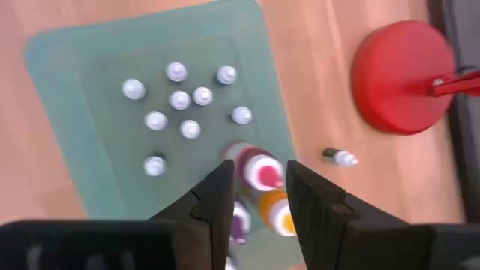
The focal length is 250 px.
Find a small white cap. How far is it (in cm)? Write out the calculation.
Position in the image: (190, 130)
Endpoints: (180, 129), (200, 129)
Apparent size = 200 - 180 = 20 px
Real size: about 2.0 cm
Depth = focal length * real size / apparent size = 250 * 2.0 / 20 = 25.0 cm
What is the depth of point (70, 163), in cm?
24.4
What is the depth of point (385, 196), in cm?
34.0
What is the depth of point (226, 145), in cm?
28.0
